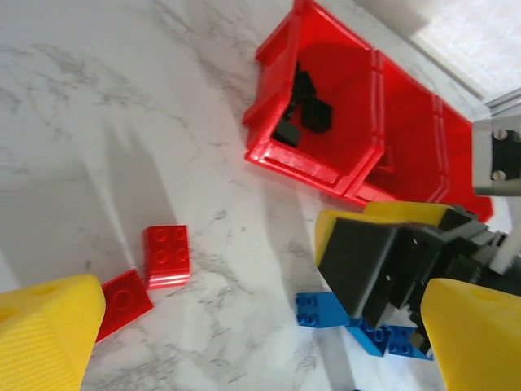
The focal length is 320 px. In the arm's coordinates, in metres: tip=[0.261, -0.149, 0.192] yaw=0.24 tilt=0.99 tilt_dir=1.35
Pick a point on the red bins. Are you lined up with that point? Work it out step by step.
Red bins: at (326, 167)
Where the gripper would land, going straight down: (135, 296)
Gap right in the image ≈ 0.164 m
Gap up in the image ≈ 0.129 m
Image right, in the arm's axes = (cos(yaw), sin(yaw)) = (cos(0.24), sin(0.24)) = (0.971, 0.238)
Image up, in the arm's axes = (-sin(yaw), cos(yaw)) = (-0.238, 0.971)
Move = gap right * image right + gap up * image up = 0.164 * (0.971, 0.238) + 0.129 * (-0.238, 0.971) = (0.129, 0.164) m
New position = tip + move = (0.261, -0.149) + (0.129, 0.164) = (0.390, 0.015) m
Distance to move = sqrt(0.129^2 + 0.164^2) = 0.209 m
Lined up (within 0.02 m)? 0.209 >= 0.02, so no
